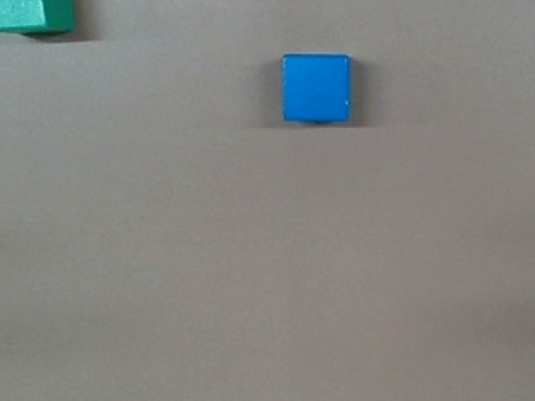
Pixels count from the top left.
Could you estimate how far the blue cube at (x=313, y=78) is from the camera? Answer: Looks like 497 millimetres.
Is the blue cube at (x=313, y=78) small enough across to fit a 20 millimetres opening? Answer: No
